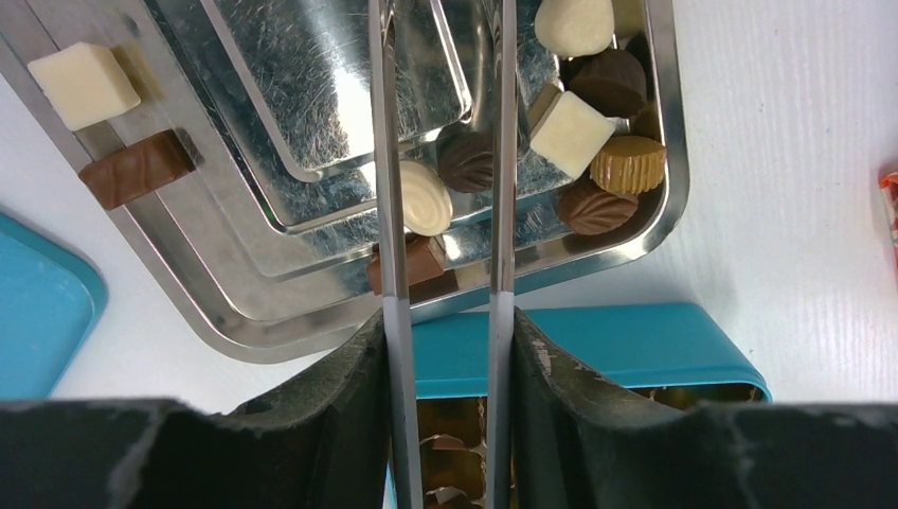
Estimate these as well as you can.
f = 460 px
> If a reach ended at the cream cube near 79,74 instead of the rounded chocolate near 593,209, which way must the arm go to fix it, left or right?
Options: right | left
right
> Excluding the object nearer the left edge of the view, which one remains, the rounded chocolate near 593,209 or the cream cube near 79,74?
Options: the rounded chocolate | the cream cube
the rounded chocolate
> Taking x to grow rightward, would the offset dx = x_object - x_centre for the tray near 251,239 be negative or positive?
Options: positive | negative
negative
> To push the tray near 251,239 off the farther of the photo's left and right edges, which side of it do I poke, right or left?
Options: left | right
left
